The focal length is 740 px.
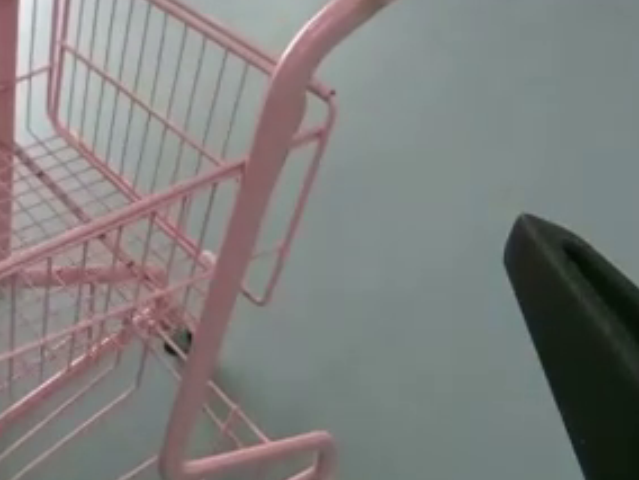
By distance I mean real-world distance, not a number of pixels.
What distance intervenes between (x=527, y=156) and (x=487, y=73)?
0.352 meters

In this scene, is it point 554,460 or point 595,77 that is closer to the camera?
point 554,460

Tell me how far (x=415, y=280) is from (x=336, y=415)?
369mm

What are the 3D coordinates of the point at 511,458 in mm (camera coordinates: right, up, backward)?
(300, -354, -1271)

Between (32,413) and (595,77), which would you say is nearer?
(32,413)

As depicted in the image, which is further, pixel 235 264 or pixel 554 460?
pixel 554 460

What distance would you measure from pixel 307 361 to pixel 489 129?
2.882 feet

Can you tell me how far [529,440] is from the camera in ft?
4.274

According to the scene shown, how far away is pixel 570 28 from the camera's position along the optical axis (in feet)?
7.802

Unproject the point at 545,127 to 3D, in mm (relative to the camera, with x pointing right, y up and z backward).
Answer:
(535, 273, -1981)

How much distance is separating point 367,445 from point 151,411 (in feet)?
1.191

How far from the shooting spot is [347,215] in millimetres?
1640

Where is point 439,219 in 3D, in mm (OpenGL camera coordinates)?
(245, 41, -1677)

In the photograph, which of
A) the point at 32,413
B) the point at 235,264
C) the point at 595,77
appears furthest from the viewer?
the point at 595,77

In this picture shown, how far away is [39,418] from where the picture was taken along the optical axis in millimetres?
1069

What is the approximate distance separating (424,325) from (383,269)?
6.02 inches

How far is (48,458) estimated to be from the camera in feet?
3.384

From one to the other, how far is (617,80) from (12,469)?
1.861 meters

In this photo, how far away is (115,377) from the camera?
3.796 ft

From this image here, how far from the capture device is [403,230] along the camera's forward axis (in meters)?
1.631

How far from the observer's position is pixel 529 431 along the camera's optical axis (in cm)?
131.4

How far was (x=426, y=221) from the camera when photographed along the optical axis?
1.665 m

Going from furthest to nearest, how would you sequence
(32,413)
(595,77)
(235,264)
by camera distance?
(595,77) → (32,413) → (235,264)
